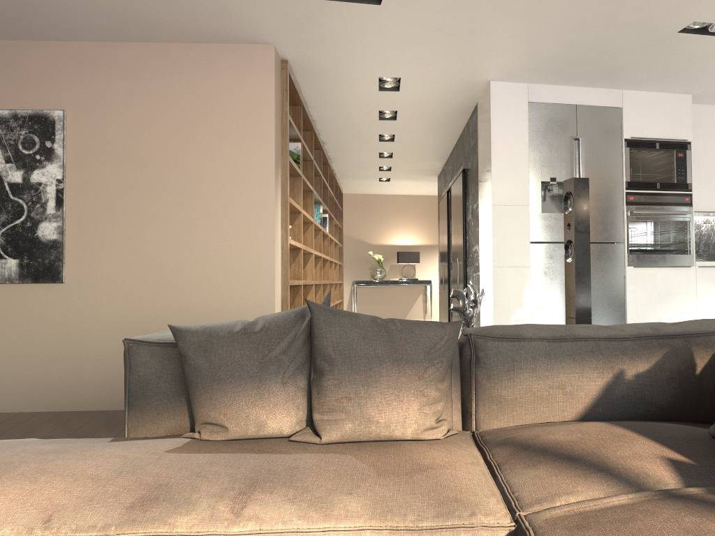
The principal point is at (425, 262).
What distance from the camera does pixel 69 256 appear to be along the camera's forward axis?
413 cm

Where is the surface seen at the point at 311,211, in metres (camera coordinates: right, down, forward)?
(-1.18, -0.52, 6.38)

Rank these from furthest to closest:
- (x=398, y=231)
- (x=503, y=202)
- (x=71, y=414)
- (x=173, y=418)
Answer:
(x=398, y=231) > (x=503, y=202) > (x=71, y=414) > (x=173, y=418)

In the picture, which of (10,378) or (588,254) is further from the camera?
(10,378)

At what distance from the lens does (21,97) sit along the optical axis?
163 inches

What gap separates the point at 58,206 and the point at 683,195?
494cm

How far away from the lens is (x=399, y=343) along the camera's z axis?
5.68 feet

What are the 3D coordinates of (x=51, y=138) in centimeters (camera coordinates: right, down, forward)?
(-251, -83, 412)

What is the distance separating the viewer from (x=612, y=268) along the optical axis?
17.3 ft

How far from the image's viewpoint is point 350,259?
451 inches

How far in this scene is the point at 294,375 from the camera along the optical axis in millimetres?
1706

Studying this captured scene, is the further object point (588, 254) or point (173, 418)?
point (588, 254)

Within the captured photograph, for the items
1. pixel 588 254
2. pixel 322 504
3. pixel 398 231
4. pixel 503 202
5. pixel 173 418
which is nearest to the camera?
pixel 322 504

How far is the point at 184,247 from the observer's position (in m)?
4.18

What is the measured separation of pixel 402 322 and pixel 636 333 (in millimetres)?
780

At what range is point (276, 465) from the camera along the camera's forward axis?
1.41 meters

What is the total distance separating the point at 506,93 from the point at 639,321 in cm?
226

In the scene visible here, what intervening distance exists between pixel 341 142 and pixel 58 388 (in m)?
4.17

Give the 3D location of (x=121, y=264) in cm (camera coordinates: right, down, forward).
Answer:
(-205, 2, 415)

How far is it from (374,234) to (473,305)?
8996 millimetres

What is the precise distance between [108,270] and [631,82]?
430 cm

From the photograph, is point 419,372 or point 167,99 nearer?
point 419,372

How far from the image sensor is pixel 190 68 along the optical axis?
423cm
